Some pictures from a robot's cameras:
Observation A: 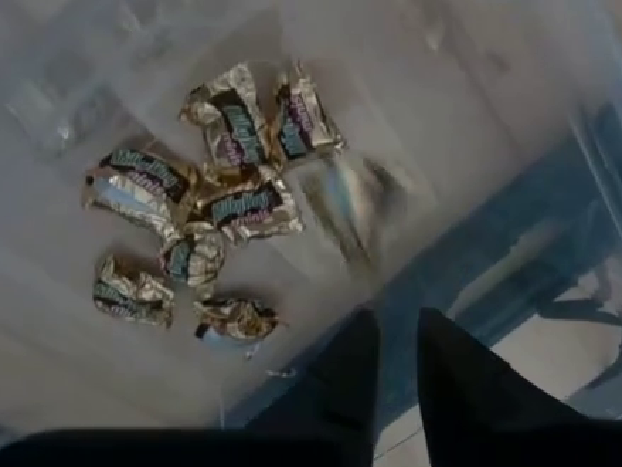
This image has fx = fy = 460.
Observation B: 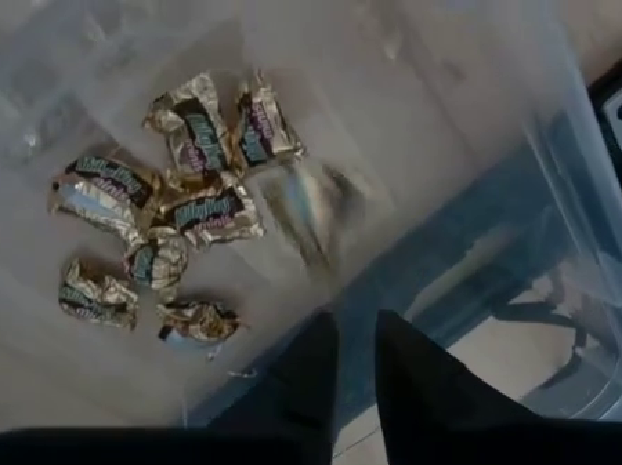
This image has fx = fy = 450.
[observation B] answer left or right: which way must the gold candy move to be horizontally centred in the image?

right

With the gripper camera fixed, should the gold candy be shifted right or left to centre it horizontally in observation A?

right

